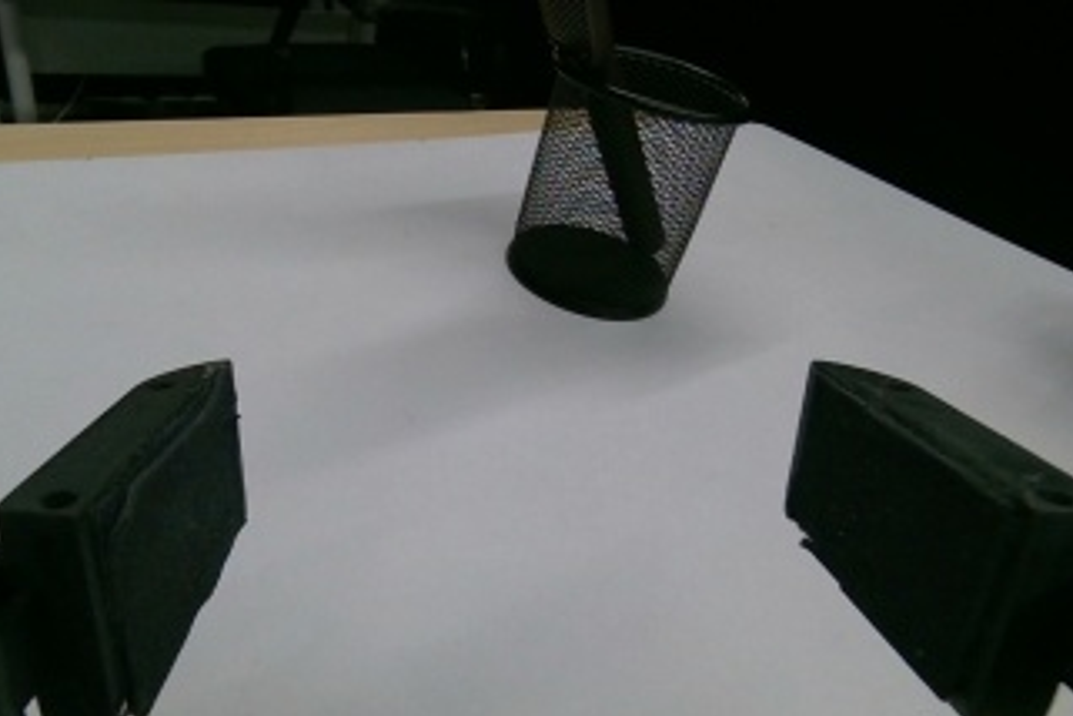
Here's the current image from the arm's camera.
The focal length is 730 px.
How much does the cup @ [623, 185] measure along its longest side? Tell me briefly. In the real world, the longest dimension of the cup @ [623, 185] is about 5.0 in.
